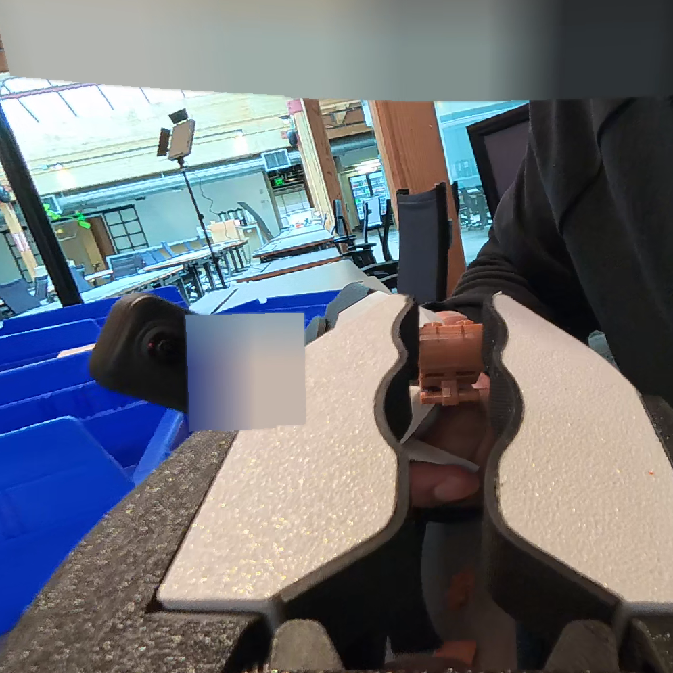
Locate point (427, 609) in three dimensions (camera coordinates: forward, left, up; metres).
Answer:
(0.223, -0.040, -0.115)

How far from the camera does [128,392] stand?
0.256 metres

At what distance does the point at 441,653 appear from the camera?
0.661 feet

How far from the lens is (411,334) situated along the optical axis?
0.120m

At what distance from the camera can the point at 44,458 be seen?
28.8 cm

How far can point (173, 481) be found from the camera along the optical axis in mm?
83

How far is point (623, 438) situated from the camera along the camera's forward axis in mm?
77

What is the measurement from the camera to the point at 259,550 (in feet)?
0.232

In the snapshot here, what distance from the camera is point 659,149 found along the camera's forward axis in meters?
0.242

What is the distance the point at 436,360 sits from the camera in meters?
0.133

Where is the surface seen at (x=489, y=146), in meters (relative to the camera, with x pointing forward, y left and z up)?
(0.920, -0.275, 0.330)

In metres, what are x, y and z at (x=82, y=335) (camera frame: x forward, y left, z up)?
(0.656, 0.256, 0.000)
